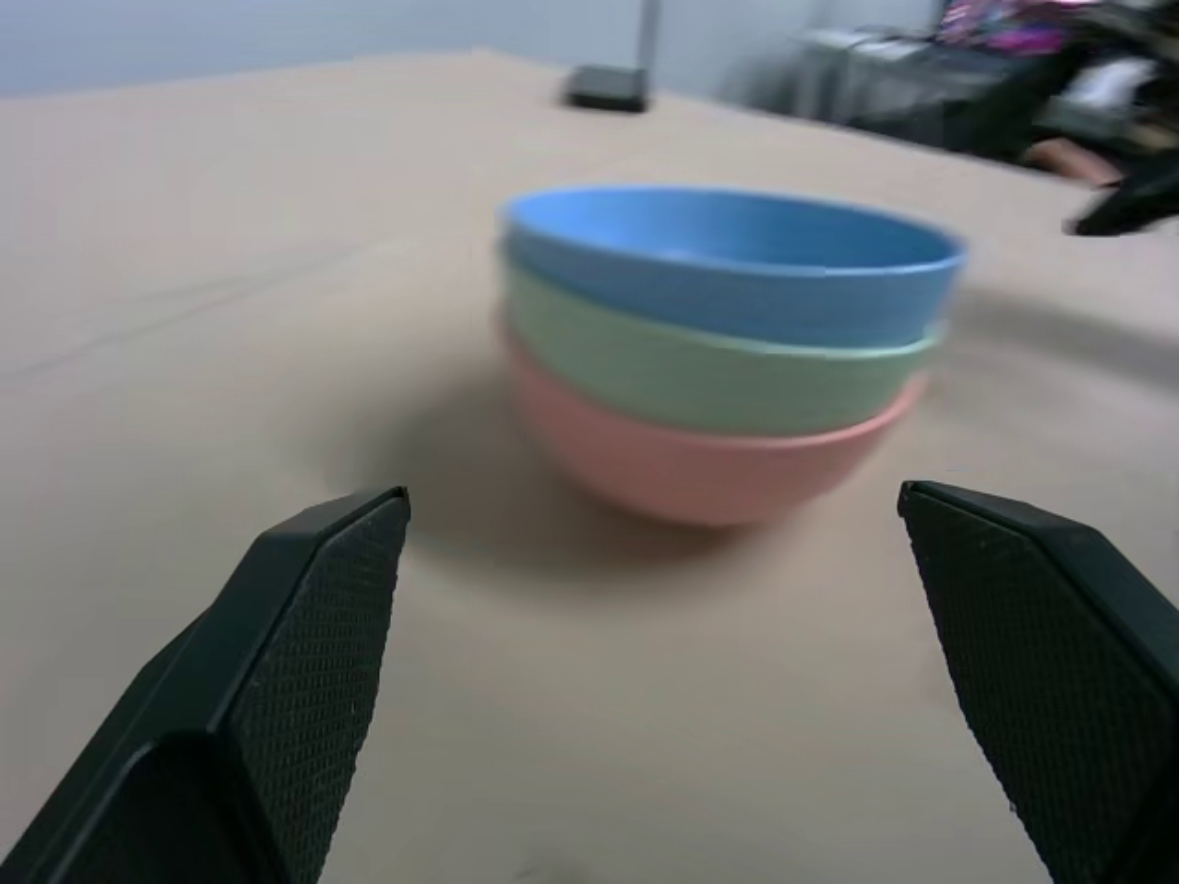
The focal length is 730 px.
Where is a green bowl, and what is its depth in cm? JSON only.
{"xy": [660, 372], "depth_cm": 18.1}
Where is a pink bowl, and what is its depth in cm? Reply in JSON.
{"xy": [669, 474], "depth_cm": 19.5}
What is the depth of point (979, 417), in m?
0.298
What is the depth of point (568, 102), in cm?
71.6
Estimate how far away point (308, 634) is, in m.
0.069
